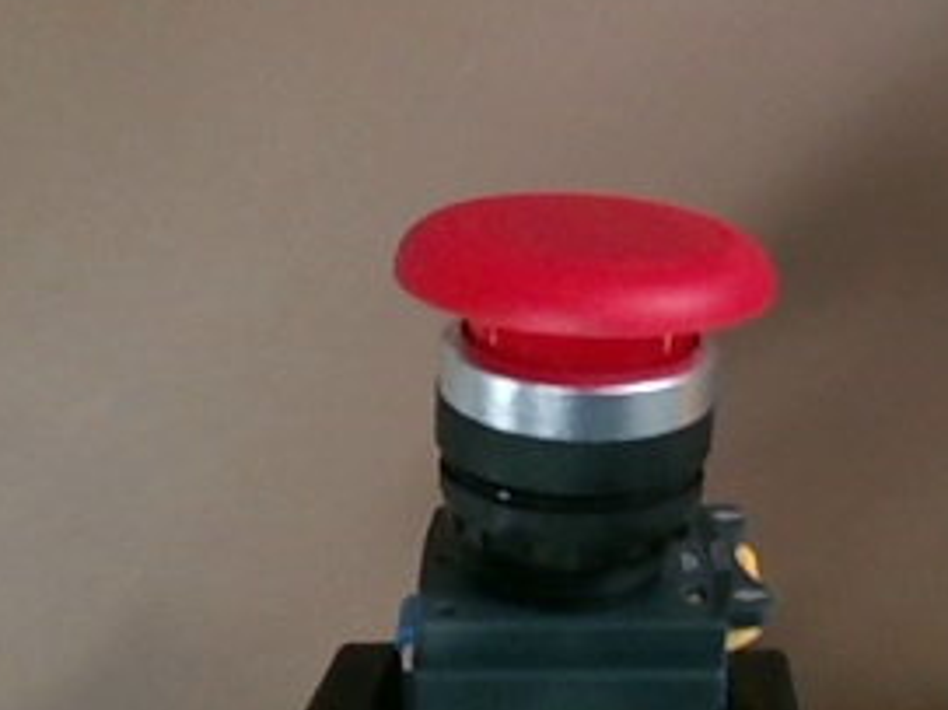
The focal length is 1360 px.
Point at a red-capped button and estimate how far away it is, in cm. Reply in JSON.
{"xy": [568, 285], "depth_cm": 13.0}
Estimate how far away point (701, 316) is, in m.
0.132
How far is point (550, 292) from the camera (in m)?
0.130
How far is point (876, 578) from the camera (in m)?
0.498
